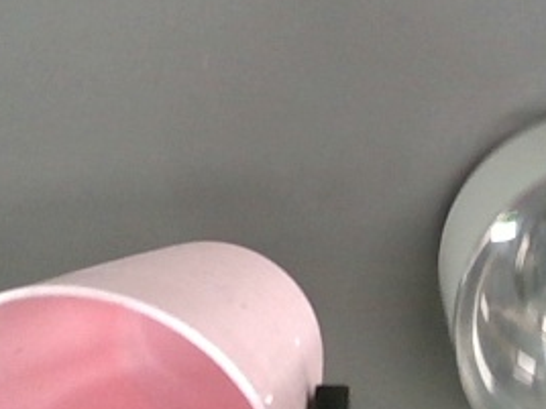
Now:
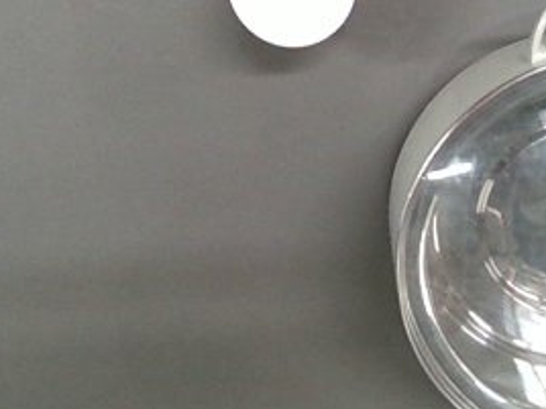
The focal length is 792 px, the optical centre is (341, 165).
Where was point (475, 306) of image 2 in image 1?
[519, 353]
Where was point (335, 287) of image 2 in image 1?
[387, 324]
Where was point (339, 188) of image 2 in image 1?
[391, 239]
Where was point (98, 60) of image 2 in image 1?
[177, 131]
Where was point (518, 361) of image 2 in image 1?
out of view
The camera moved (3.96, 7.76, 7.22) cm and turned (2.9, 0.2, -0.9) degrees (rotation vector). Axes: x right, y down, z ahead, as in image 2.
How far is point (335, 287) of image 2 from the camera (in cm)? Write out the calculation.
Same point in image 1: (387, 324)
Lens distortion: small
With the camera's turn undone = (387, 324) rotated by (-2.9, -0.2, 0.9) degrees = (382, 367)
Disparity in y = 367 - 287 = 80 px
Pixels from centre = 367 - 165 = 202 px
Depth = (focal length * move down - pixels from centre * move ahead) / disparity = (792 * 7.76 - 202 * 7.22) / 80 = (6145.92 - 1458.44) / 80 = 4687.48 / 80 = 58.6 cm
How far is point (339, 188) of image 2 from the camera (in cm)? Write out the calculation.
Same point in image 1: (391, 239)
Lens distortion: small
With the camera's turn undone = (391, 239) rotated by (-2.9, -0.2, 0.9) degrees = (387, 280)
Disparity in y = 280 - 188 = 92 px
Pixels from centre = 280 - 165 = 115 px
Depth = (focal length * move down - pixels from centre * move ahead) / disparity = (792 * 7.76 - 115 * 7.22) / 92 = (6145.92 - 830.3) / 92 = 5315.62 / 92 = 57.8 cm
